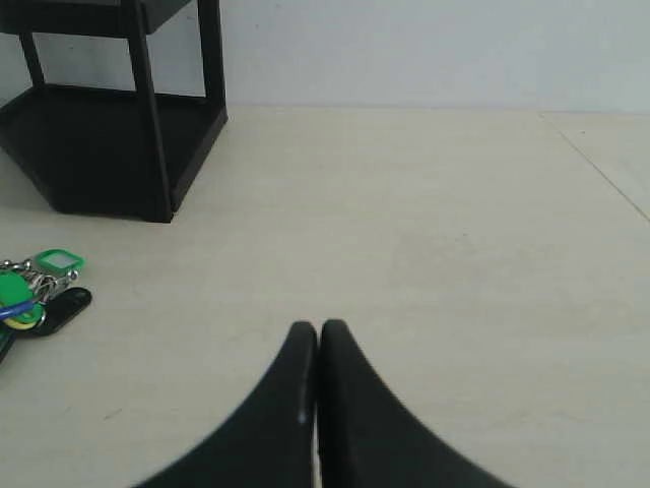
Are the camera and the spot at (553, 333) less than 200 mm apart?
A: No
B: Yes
A: No
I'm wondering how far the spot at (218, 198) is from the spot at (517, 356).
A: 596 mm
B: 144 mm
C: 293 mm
C: 293 mm
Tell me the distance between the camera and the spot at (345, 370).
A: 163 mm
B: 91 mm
B: 91 mm
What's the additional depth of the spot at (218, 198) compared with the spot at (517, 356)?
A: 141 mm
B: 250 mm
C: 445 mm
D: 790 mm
A: 141 mm
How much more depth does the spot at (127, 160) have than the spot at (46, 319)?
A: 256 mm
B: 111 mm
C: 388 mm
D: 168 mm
D: 168 mm
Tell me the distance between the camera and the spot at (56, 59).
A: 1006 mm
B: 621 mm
B: 621 mm
